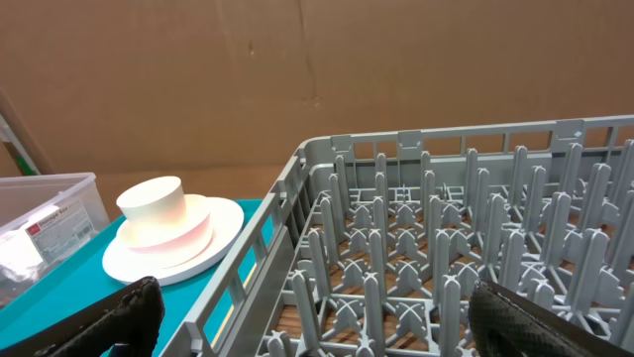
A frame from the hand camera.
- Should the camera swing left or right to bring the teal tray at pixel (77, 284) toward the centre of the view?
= left
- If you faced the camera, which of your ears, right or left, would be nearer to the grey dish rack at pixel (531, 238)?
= left
